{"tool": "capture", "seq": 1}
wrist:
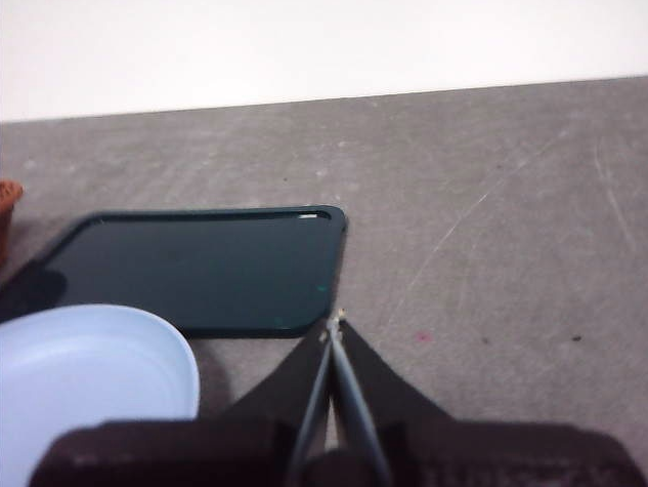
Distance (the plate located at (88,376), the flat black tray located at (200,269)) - 110 mm
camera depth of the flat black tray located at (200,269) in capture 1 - 370 mm
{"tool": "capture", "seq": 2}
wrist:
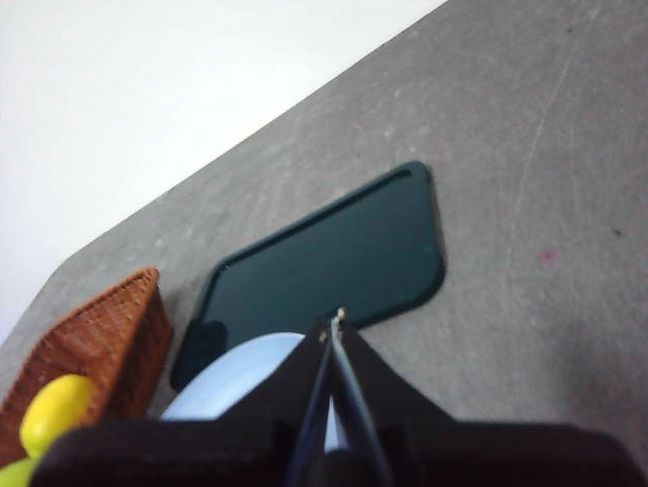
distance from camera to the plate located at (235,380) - 344 mm
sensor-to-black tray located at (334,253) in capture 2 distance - 396 mm
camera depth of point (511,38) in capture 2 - 469 mm
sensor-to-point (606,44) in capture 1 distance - 656 mm
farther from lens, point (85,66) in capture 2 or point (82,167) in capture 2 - point (82,167) in capture 2
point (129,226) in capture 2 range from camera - 888 mm
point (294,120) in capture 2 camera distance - 717 mm
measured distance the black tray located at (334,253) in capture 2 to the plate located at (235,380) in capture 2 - 129 mm
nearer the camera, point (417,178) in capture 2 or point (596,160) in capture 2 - point (596,160) in capture 2
